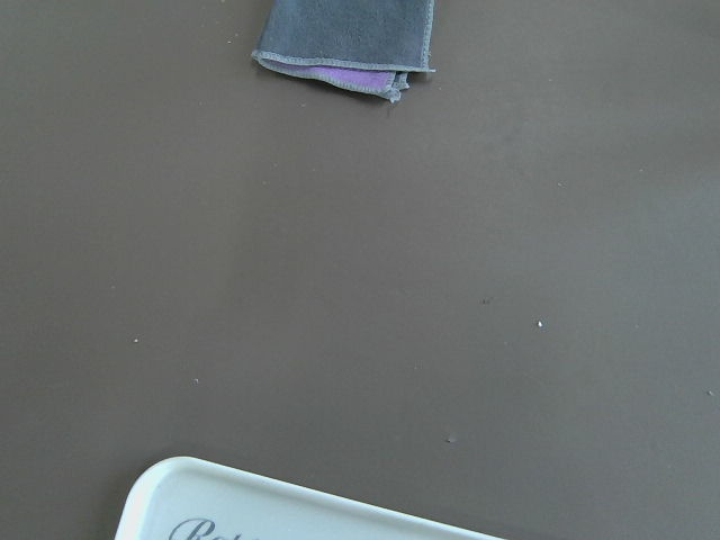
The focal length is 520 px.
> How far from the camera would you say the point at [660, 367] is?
about 33.9 cm
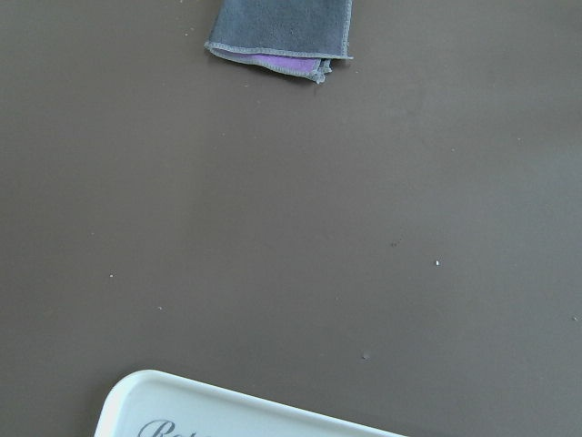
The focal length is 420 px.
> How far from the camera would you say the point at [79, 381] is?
about 34.2 cm
